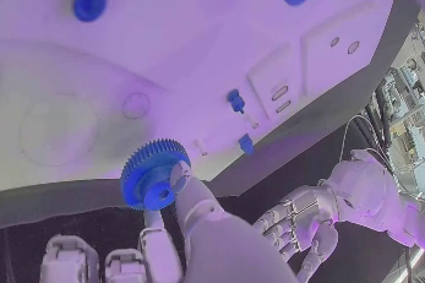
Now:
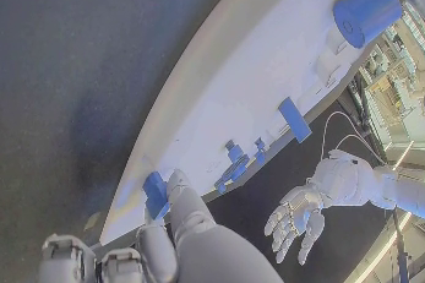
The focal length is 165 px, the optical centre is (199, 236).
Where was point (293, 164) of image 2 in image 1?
[300, 181]
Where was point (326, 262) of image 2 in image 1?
out of view
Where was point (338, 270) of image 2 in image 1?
out of view
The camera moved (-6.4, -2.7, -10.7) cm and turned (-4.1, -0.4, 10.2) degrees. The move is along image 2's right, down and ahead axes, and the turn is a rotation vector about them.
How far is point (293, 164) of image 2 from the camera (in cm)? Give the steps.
Same point in image 1: (300, 181)
Lens distortion: too large to triangulate
Estimated depth ≈ 72.3 cm
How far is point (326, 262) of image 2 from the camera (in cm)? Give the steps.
Same point in image 1: out of view, so can't triangulate
Estimated depth ≈ 109.6 cm
